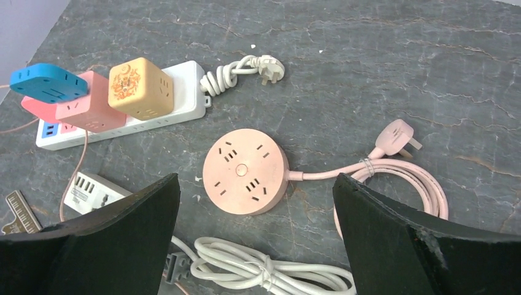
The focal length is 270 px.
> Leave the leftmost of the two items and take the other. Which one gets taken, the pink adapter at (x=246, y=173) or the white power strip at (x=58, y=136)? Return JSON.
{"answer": "the pink adapter"}
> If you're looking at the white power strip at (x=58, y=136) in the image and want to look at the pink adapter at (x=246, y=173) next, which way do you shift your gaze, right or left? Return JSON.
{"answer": "right"}
